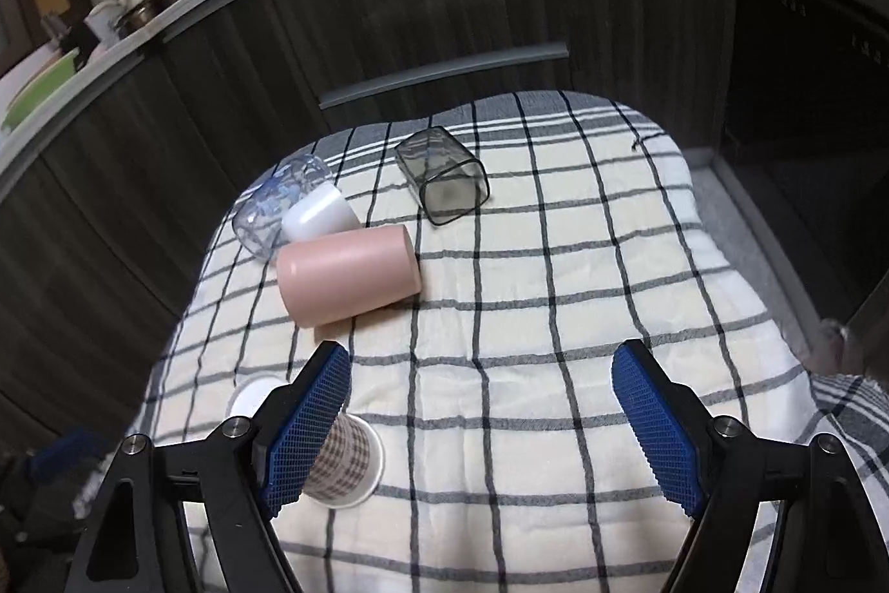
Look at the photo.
Pick the farther one: the white paper cup at [322, 211] or the cloth at [515, 511].
(A) the white paper cup
(B) the cloth
A

Length of the straight line joining the pink cup at [354, 272] and the white paper cup at [322, 211]?
(A) 8.9 cm
(B) 5.1 cm
A

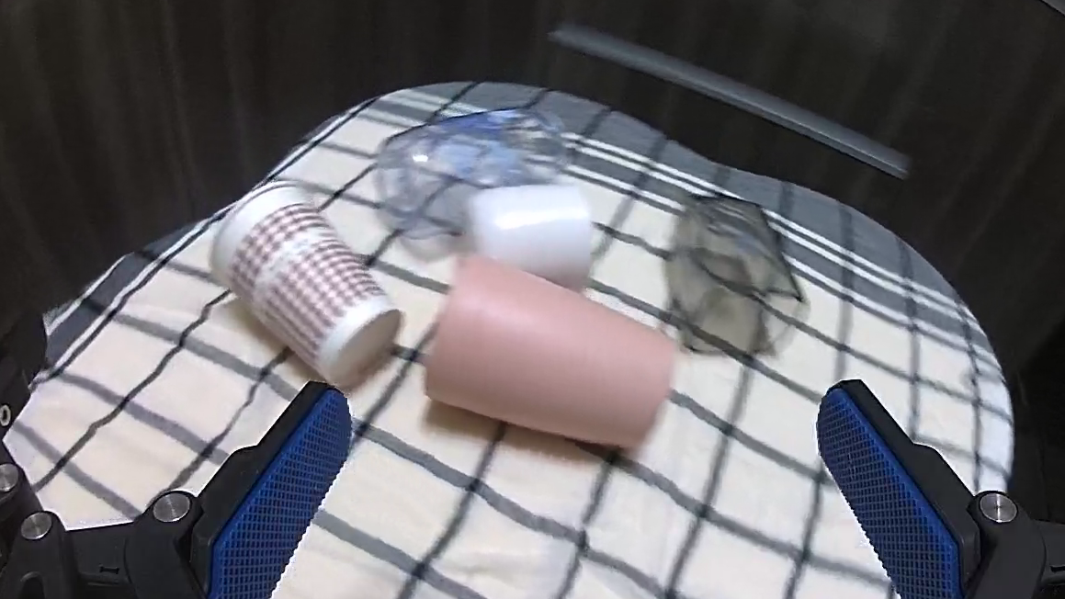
Length of the straight line joining the pink cup at [531, 354] and the white paper cup at [277, 250]?
(A) 20.9 cm
(B) 32.9 cm
(C) 8.5 cm
(D) 13.3 cm
D

